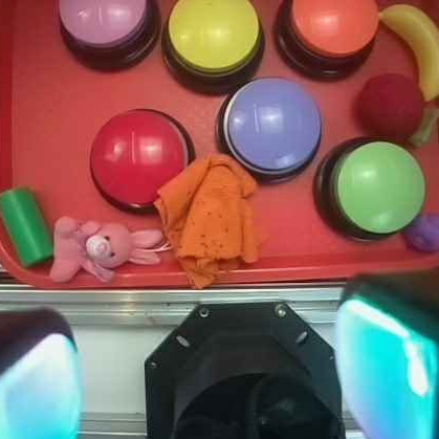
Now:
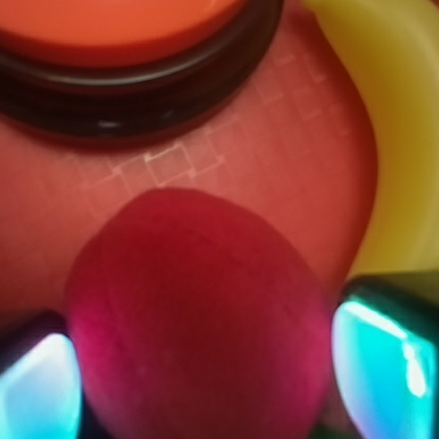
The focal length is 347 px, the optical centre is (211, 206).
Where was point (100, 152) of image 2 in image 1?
[341, 80]
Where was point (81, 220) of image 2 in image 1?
[344, 98]
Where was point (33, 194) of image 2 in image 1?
[330, 96]
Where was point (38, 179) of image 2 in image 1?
[329, 92]
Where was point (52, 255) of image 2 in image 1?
[341, 109]
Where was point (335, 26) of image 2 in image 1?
[389, 22]
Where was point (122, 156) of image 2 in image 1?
[346, 79]
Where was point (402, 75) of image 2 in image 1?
[412, 28]
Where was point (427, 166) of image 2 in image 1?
[427, 48]
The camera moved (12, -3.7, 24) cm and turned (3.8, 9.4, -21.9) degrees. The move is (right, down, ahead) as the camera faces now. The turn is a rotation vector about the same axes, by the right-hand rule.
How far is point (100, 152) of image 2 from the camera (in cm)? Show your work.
Same point in image 1: (341, 80)
Lens distortion: small
Corrected for the turn = (341, 80) rotated by (-3.8, -9.4, 21.9) degrees = (309, 154)
Shift in x = 309 − 100 = 209 px
Pixels from centre = 309 − 211 = 98 px
Depth = (focal length × move right − pixels from centre × move ahead) ÷ shift = (347 × 12 − 98 × 24) ÷ 209 = (4164 − 2352) ÷ 209 = 1812 ÷ 209 = 8.7 cm
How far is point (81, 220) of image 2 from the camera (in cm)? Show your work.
Same point in image 1: (344, 98)
Lens distortion: small
Corrected for the turn = (344, 98) rotated by (-3.8, -9.4, 21.9) degrees = (306, 170)
Shift in x = 306 − 81 = 225 px
Pixels from centre = 306 − 211 = 95 px
Depth = (focal length × move right − pixels from centre × move ahead) ÷ shift = (347 × 12 − 95 × 24) ÷ 225 = (4164 − 2280) ÷ 225 = 1884 ÷ 225 = 8.4 cm
